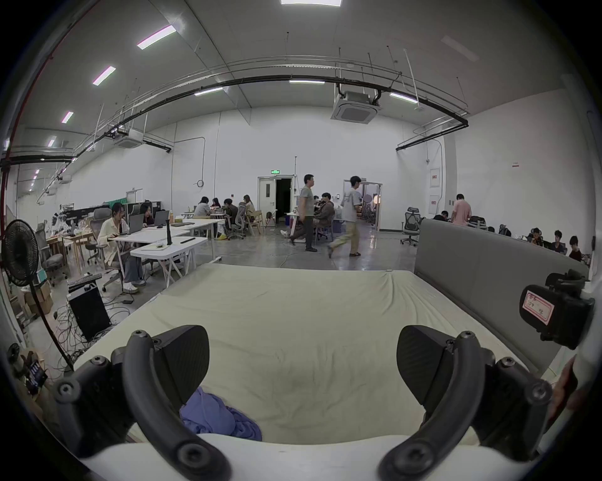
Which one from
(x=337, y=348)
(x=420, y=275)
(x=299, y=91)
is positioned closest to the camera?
(x=337, y=348)

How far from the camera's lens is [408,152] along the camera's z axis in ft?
21.445

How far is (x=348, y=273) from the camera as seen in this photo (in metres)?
1.467

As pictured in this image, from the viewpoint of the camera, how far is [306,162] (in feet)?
22.417

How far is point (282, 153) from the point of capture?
6.764m

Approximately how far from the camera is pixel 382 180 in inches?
271.74

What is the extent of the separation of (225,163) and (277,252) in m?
5.434

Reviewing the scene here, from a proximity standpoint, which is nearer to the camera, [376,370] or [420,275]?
[376,370]

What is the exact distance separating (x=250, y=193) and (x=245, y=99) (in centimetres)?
401.9

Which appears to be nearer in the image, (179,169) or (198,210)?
(198,210)

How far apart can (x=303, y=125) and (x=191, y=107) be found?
199.03 inches

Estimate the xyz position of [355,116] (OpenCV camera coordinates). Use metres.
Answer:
(1.334, -3.074, 3.596)

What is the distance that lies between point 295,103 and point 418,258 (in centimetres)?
767.9

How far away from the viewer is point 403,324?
30.04 inches

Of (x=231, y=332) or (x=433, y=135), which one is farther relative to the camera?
(x=433, y=135)

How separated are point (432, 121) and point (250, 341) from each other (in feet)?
30.056

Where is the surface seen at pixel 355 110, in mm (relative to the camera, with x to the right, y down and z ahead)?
(1248, -3022, 3295)

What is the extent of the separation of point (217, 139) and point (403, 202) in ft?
28.819

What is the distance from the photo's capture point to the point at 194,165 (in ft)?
22.439

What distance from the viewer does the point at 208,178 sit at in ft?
22.881

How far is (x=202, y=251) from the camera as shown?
3.660 meters

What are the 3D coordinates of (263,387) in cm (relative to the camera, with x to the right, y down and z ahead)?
(-12.5, 48.4, 45.4)

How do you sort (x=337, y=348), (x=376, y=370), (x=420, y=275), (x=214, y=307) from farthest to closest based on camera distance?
(x=420, y=275) → (x=214, y=307) → (x=337, y=348) → (x=376, y=370)
